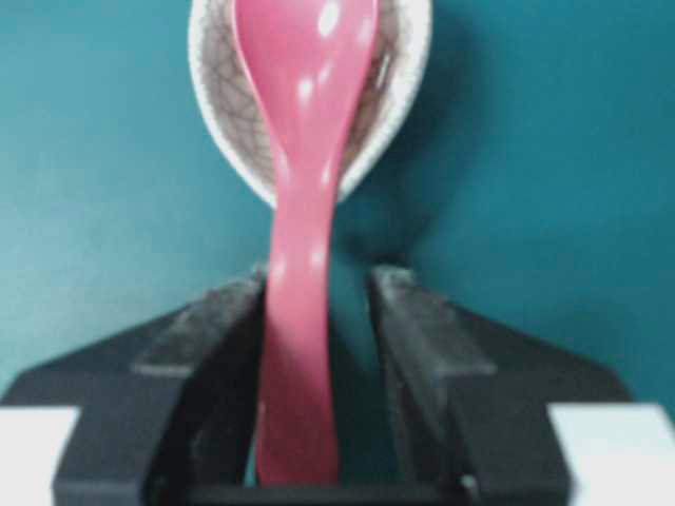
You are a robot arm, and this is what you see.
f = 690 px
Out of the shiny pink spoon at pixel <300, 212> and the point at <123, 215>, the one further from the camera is the point at <123, 215>.
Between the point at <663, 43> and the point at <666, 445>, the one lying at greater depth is the point at <663, 43>.
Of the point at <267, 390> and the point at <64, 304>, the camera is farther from the point at <64, 304>.
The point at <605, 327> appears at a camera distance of 17.1cm.
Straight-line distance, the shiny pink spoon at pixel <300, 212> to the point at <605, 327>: 8.2cm.
